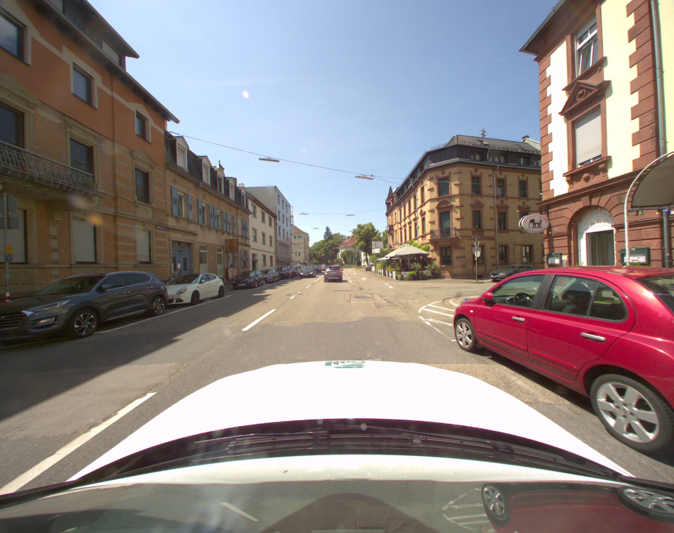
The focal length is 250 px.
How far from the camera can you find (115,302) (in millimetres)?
7213

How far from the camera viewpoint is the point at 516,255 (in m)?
26.2

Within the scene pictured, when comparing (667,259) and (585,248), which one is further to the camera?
(585,248)

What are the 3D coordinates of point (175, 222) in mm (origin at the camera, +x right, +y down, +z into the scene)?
(-10673, -2689, 16173)

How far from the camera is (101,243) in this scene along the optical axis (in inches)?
441

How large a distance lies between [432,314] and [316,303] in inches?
183

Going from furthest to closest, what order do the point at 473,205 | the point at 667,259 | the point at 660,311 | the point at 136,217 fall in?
1. the point at 473,205
2. the point at 136,217
3. the point at 667,259
4. the point at 660,311

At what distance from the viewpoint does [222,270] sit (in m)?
23.1

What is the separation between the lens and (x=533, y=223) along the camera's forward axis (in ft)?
36.1

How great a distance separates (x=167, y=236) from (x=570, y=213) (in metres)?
20.5

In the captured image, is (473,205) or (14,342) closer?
(14,342)

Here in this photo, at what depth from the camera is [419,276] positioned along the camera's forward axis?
24.8m

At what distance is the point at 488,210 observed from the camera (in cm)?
2516

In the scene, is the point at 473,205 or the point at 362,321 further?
the point at 473,205

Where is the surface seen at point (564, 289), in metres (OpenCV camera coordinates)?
(2.60, 0.28, 2.95)

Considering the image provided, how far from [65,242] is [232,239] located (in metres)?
15.5

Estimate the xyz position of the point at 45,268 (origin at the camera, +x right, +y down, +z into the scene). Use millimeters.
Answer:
(-10561, 123, 8981)

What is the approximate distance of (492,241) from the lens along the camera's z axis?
82.5 ft

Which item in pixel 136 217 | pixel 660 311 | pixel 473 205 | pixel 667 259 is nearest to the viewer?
pixel 660 311

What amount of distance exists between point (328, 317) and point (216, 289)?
29.3 feet

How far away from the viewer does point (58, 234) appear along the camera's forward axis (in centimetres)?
948

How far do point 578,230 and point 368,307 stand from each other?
9.04 m

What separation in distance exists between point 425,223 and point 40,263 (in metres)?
27.3
